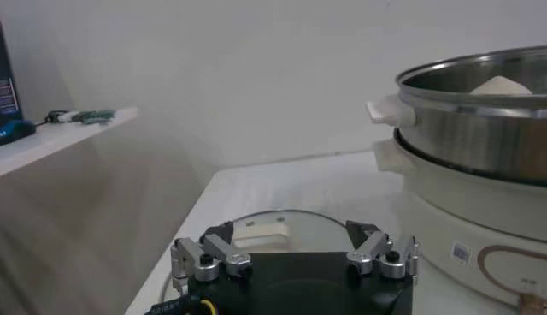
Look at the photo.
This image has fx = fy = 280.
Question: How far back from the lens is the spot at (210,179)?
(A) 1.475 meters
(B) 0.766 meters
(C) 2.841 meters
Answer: (B) 0.766 meters

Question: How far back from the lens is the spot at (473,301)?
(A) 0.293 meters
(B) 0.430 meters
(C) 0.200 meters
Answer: (A) 0.293 meters

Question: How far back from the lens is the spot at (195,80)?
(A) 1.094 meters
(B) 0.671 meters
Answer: (B) 0.671 meters

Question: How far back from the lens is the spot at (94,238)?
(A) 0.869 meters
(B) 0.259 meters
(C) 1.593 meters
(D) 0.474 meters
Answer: (A) 0.869 meters

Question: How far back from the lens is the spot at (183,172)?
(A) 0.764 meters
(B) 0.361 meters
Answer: (A) 0.764 meters

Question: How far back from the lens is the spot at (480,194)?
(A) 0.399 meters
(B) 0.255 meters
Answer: (B) 0.255 meters

